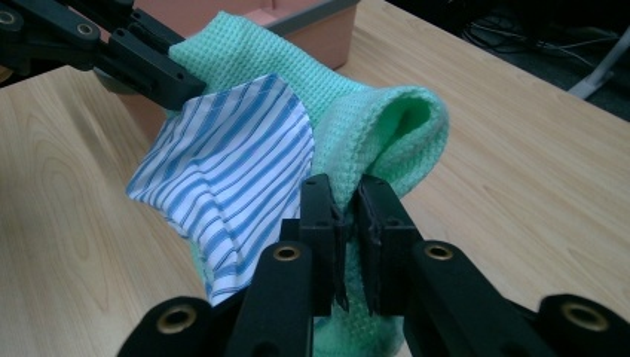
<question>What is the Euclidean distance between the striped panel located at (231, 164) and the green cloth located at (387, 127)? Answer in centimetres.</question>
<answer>~7.7cm</answer>
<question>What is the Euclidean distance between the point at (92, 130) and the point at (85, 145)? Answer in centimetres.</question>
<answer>~2.0cm</answer>
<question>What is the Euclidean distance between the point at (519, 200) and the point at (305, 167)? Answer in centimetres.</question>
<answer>~22.7cm</answer>
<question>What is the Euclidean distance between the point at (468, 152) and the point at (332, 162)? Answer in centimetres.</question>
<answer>~24.7cm</answer>
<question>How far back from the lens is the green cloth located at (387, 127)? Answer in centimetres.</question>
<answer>~10.7cm</answer>
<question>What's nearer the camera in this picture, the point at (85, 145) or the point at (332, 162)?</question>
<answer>the point at (332, 162)</answer>
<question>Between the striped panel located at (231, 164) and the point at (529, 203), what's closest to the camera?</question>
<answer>the striped panel located at (231, 164)</answer>
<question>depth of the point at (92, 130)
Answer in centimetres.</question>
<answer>~32.8cm</answer>
